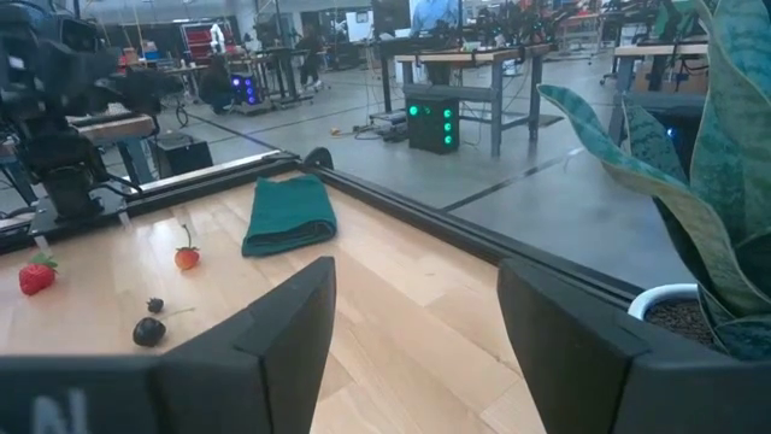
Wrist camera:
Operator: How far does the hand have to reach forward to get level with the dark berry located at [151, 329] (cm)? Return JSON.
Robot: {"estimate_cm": 19.3}
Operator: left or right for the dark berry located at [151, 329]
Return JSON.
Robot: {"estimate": "left"}
